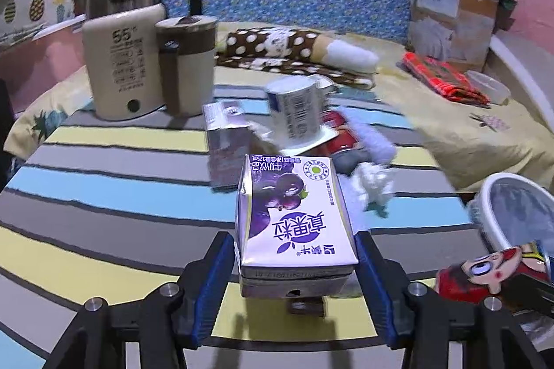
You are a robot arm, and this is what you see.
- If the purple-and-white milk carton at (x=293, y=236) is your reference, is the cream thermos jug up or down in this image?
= up
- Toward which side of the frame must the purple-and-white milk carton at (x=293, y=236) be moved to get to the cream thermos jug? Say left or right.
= left
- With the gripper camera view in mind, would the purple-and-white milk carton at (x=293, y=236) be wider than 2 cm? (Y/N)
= Y
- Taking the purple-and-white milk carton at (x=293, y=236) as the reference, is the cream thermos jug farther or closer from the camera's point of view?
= farther
